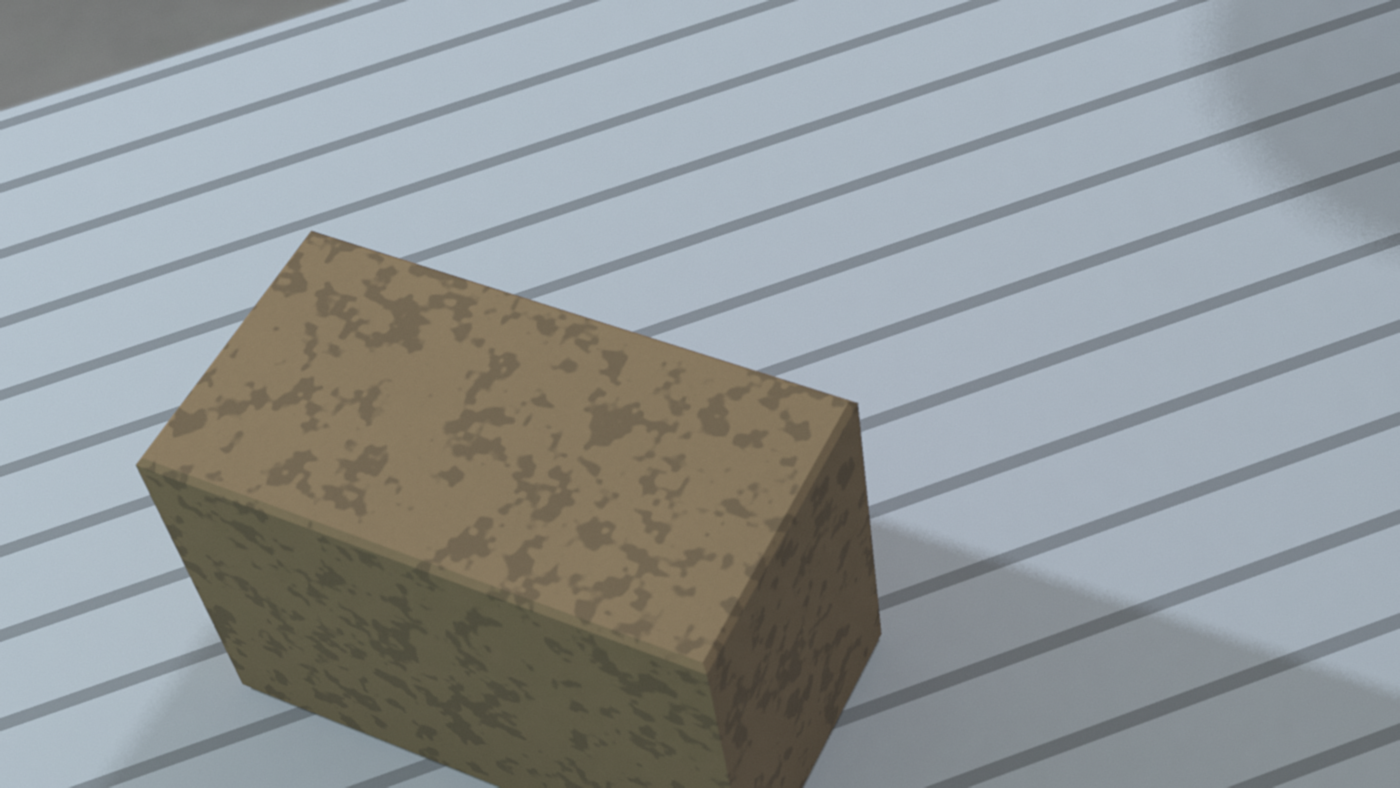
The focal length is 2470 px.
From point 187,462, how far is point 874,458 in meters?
0.100

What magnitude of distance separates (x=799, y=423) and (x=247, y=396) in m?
0.067

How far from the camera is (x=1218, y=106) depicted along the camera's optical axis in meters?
0.378

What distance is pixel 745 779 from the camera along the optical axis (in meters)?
0.290

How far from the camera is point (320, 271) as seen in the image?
1.011 ft

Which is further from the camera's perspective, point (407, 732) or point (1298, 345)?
point (1298, 345)

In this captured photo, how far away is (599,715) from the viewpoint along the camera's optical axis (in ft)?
0.941

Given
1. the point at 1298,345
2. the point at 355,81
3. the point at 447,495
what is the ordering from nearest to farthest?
the point at 447,495, the point at 1298,345, the point at 355,81

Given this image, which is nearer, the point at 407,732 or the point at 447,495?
the point at 447,495

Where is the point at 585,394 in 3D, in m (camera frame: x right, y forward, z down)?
(-0.013, 0.291, 0.000)

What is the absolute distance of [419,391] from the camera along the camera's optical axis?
0.294 meters

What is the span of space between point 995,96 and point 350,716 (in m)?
0.142

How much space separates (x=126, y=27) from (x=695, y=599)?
4.445 feet

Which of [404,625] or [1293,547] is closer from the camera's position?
[404,625]

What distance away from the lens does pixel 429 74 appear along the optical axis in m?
0.402

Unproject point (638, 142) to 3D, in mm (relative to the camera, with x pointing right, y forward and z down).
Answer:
(-10, 388, -39)

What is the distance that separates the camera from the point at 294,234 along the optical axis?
38.4 cm

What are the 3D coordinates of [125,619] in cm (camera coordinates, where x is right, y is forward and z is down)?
(-7.9, 34.2, 3.1)

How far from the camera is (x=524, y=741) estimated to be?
30.3 cm

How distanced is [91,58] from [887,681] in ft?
4.283

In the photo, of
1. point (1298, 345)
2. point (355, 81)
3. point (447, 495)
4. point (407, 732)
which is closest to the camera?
point (447, 495)

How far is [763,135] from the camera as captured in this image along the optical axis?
1.264 ft

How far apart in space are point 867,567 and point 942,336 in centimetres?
5.7
